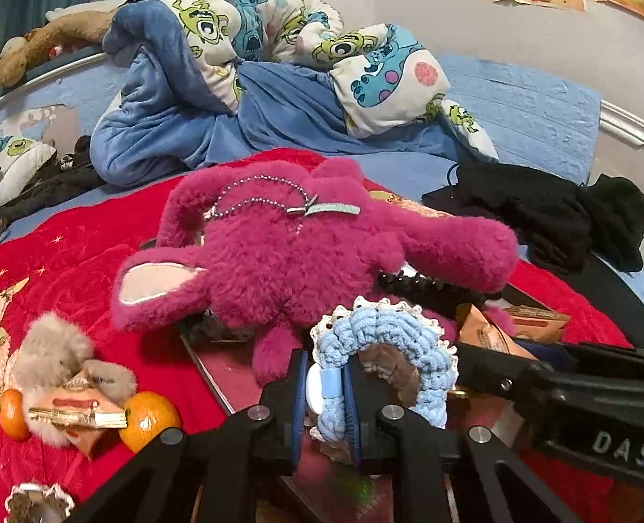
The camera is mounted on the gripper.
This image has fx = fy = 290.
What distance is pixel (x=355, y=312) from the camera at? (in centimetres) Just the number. 10.8
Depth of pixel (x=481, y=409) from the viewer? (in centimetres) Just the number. 13.8
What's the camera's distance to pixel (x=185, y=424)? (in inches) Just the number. 5.3
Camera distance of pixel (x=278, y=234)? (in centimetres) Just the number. 12.3
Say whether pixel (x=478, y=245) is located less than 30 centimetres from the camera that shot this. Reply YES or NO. YES
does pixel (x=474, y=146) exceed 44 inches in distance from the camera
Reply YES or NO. NO
